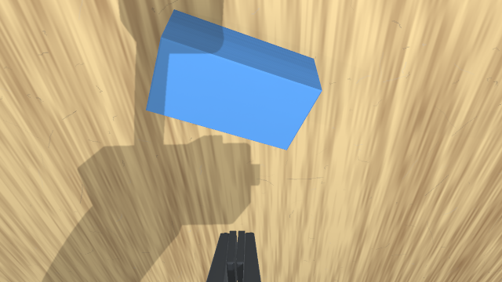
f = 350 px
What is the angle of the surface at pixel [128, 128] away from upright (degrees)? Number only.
90
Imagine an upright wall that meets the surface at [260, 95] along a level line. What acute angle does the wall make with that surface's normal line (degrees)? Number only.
0
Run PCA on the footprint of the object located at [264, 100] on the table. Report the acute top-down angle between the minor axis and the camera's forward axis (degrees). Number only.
20
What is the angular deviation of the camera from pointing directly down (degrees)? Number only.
41
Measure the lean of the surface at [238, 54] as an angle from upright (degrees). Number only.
0
